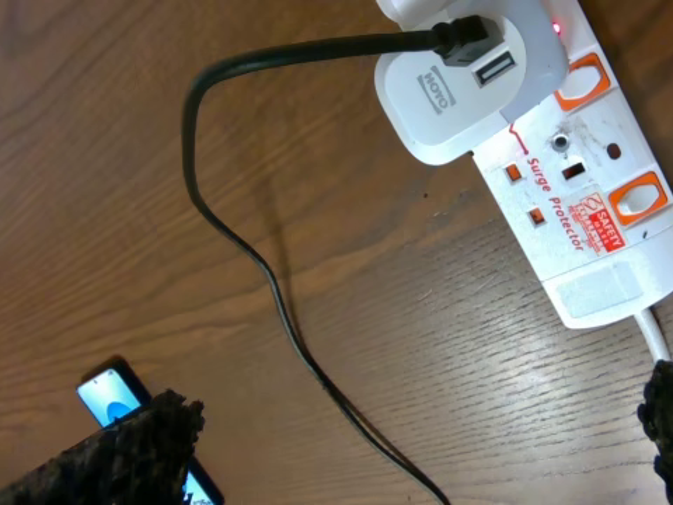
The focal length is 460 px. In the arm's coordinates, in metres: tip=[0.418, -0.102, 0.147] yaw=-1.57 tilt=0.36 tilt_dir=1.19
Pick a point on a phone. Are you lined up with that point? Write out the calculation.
Phone: pixel (112, 392)
Spot straight below the gripper: (500, 233)
Gap right in the image ≈ -0.314 m
Gap up in the image ≈ -0.170 m
Image right, in the arm's axes = (cos(yaw), sin(yaw)) = (cos(-1.57), sin(-1.57)) = (0.001, -1.000)
Image up, in the arm's axes = (-sin(yaw), cos(yaw)) = (1.000, 0.001)
Move = gap right * image right + gap up * image up = -0.314 * (0.001, -1.000) + (-0.170) * (1.000, 0.001) = (-0.170, 0.314) m
New position = tip + move = (0.418, -0.102) + (-0.170, 0.314) = (0.248, 0.212) m
Distance to move = sqrt((-0.170)^2 + 0.314^2) = 0.357 m
Lined up (within 0.02 m)? 0.357 >= 0.02, so no
